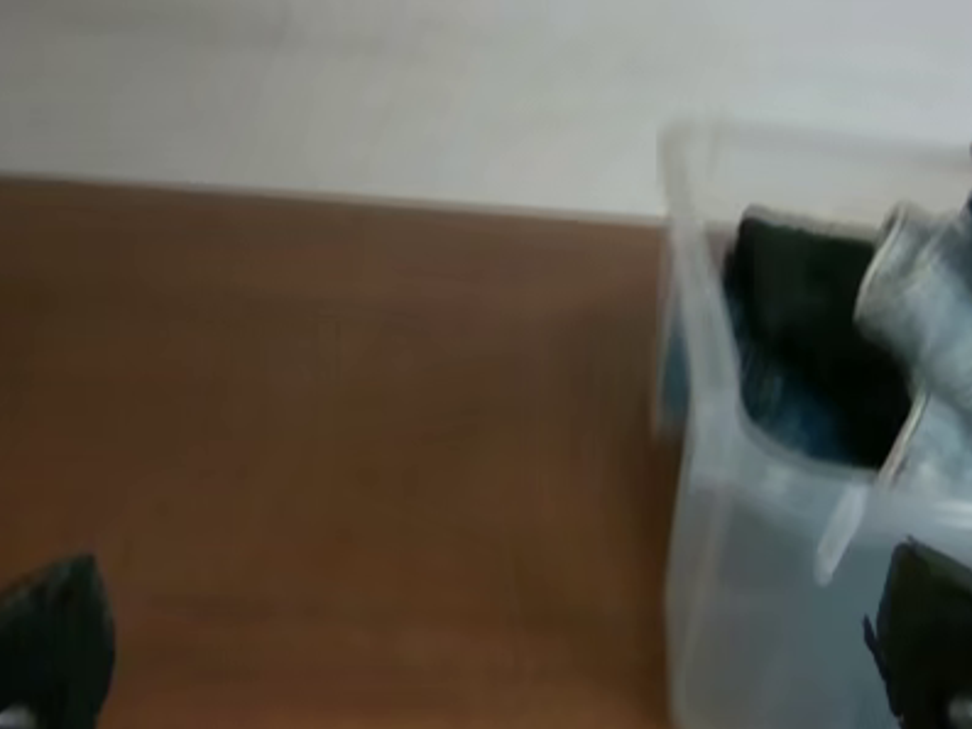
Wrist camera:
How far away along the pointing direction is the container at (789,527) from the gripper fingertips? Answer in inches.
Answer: about 3.3 in
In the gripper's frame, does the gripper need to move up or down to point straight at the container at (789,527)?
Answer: down
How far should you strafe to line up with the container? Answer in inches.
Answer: right 2.9 in
